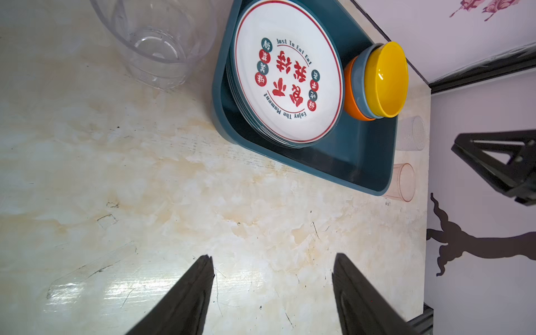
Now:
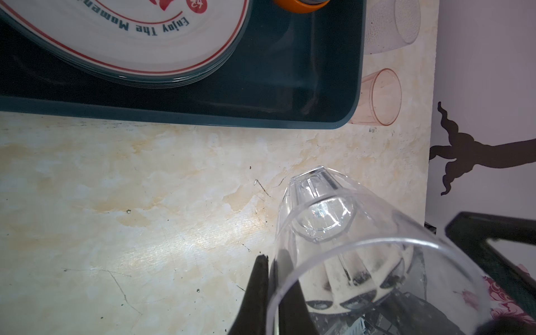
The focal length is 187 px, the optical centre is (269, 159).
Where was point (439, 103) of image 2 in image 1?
[431, 194]
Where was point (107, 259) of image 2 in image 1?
[217, 258]
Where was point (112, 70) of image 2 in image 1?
[276, 135]
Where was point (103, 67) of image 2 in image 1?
[273, 132]
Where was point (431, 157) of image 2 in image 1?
[428, 238]
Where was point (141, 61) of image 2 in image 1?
[285, 132]
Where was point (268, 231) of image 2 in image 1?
[314, 269]
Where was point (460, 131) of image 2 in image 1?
[449, 220]
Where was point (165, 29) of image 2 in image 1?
[295, 116]
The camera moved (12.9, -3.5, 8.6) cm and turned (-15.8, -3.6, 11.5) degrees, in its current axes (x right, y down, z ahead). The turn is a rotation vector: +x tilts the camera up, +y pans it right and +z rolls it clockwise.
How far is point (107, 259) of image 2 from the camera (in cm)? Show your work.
In image 1: (217, 258)
Lens distortion: small, but non-square pixels can throw off triangulation
Depth by eye ≈ 18.6 cm
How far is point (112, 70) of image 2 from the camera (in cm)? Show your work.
In image 1: (276, 135)
Lens distortion: small
Without the rotation = (276, 135) rotated by (15.8, 3.6, -11.5) degrees = (278, 77)
Shift in x = 278 − 112 = 166 px
Pixels from centre = 278 − 269 = 9 px
Depth = (focal length × move right − pixels from centre × move ahead) ÷ shift = (187 × 12.9 − 9 × 8.6) ÷ 166 = (2412.3 − 77.4) ÷ 166 = 2334.9 ÷ 166 = 14.1 cm
